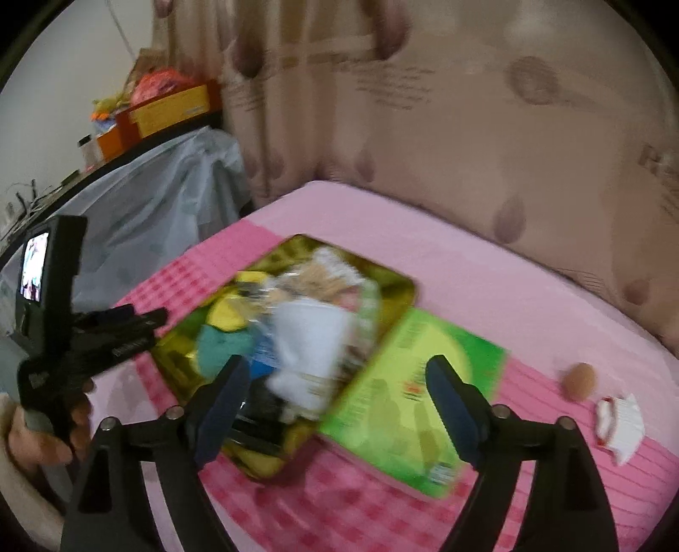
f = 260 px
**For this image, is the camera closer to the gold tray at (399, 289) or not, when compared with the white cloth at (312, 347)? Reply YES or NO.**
NO.

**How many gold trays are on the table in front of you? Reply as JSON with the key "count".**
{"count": 1}

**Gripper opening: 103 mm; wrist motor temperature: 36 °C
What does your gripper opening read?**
103 mm

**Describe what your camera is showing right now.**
I see a table with a pink checked cover holding a gold tray of assorted items, a green and yellow book or box beside it, and a patterned beige curtain behind, while a hand holds a black device at the left.

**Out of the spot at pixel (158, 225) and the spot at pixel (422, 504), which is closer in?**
The spot at pixel (422, 504).

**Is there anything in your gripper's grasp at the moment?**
No, it's empty.

